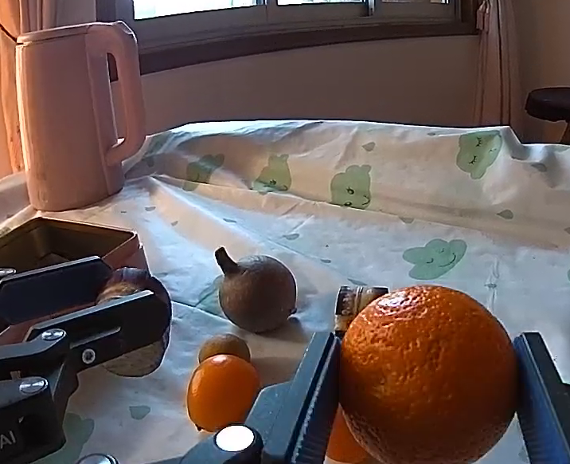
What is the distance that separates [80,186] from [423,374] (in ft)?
1.836

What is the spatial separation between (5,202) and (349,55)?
1.445m

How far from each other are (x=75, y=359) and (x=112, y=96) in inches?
20.46

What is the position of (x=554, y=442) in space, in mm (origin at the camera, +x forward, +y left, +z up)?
(69, -44, -37)

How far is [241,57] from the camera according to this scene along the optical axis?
147.7 centimetres

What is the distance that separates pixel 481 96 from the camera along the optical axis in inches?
87.97

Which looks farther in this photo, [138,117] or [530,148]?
[138,117]

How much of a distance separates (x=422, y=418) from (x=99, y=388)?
8.97 inches

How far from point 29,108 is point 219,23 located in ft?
3.484

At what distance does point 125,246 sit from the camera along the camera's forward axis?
13.08 inches

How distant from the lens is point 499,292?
0.971 feet

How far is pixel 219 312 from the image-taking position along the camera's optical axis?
0.327 m

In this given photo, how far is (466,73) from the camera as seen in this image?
2187 mm

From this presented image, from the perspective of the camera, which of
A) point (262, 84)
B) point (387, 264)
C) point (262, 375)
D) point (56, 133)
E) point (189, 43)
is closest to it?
point (262, 375)

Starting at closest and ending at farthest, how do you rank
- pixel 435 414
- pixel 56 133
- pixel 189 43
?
pixel 435 414
pixel 56 133
pixel 189 43

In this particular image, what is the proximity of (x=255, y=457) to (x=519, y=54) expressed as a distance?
2.718 meters

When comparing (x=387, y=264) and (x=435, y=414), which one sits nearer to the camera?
(x=435, y=414)

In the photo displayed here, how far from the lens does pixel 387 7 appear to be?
1.889 m

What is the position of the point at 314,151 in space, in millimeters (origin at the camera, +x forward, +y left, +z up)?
(503, -30, 83)

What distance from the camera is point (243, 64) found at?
149.3 centimetres

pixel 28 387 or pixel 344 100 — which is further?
pixel 344 100

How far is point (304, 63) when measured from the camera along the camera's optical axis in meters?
1.633

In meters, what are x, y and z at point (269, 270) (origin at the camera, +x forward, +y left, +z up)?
(0.290, 0.010, -0.023)
